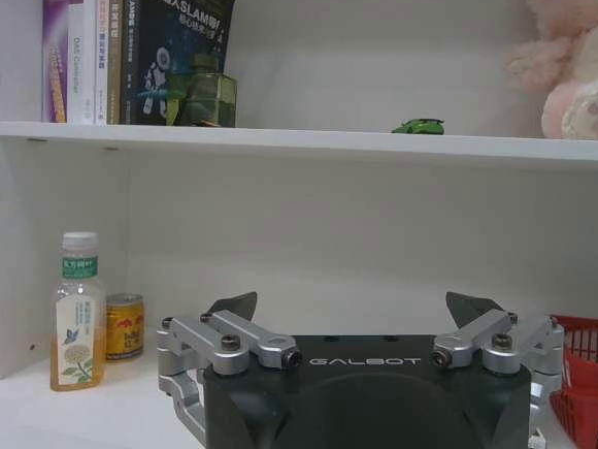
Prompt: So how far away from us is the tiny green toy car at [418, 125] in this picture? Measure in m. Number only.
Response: 0.439

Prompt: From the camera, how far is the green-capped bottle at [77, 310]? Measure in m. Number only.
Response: 0.516

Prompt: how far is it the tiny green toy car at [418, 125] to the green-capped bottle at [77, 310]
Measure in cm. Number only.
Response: 48.0

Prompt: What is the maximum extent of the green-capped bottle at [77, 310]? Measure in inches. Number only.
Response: 8.0

